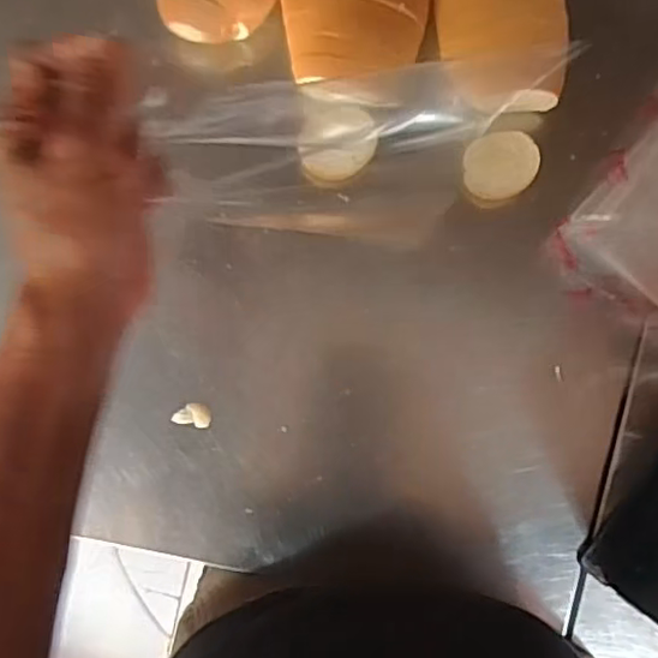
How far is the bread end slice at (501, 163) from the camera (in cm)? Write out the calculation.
Edge pixels: (461, 167), (540, 167)
Real size ~ 5.8 cm
Apparent size = 540 - 461 = 79 px
Focal length ~ 710 px
Depth = focal length * real size / apparent size = 710 * 5.8 / 79 = 52.1 cm
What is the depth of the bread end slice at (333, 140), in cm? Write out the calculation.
Edge pixels: (336, 104), (336, 184)
Real size ~ 5.8 cm
Apparent size = 184 - 104 = 80 px
Depth = focal length * real size / apparent size = 710 * 5.8 / 80 = 51.5 cm
